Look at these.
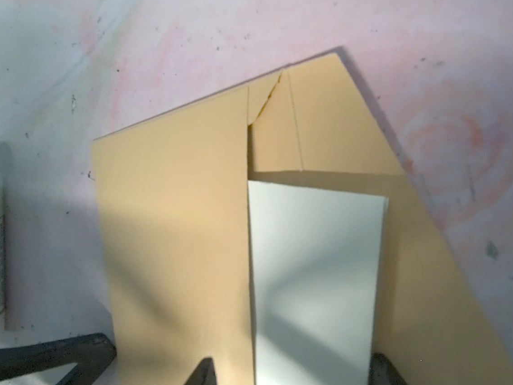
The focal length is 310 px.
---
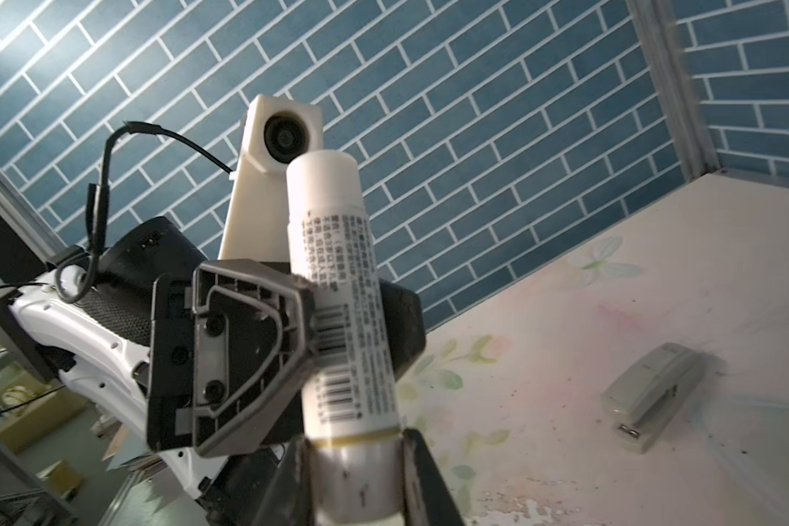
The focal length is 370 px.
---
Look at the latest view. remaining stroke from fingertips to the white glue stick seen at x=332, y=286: 21 mm.
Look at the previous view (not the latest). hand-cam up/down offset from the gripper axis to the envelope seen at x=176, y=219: Up 21 mm.
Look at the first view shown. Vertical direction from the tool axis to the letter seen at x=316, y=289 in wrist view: Up.
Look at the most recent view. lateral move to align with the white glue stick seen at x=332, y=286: Left 4 mm.
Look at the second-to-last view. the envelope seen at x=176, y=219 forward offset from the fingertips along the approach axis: 51 mm.
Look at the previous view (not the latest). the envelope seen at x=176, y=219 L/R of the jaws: Left.
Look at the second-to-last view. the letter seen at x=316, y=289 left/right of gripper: Right.
